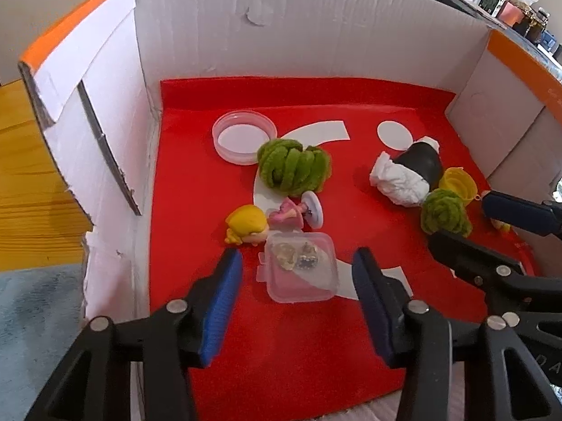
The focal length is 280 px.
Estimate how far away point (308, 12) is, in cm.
15.4
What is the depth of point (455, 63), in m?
0.20
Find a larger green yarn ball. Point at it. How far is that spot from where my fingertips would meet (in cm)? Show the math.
Where the fingertips would meet: at (296, 256), depth ≈ 13.1 cm
Larger green yarn ball: at (294, 167), depth ≈ 14.5 cm
Ahead = object depth − fingertip depth = 14.5 − 13.1 = 1.4 cm
Right of the fingertips ≈ -0.1 cm
Down from the fingertips ≈ -4.4 cm
Straight-line distance = √(ahead² + right² + down²) = √(1.4² + (-0.1)² + (-4.4)²) = 4.6 cm
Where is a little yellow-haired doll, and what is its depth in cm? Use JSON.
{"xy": [247, 225], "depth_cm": 12.8}
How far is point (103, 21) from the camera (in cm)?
7.8
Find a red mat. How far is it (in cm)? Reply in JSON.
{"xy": [297, 358], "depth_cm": 10.8}
